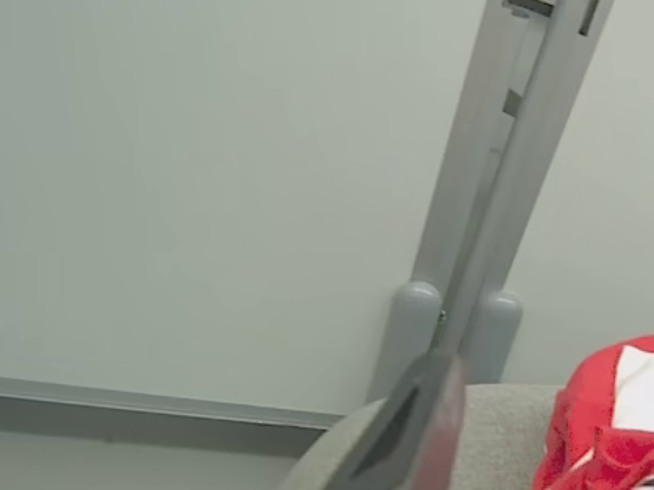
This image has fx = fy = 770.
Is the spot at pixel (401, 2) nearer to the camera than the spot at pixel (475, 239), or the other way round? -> the spot at pixel (401, 2)
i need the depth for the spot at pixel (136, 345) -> ~682 millimeters
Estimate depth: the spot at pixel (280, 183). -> ~602 millimeters
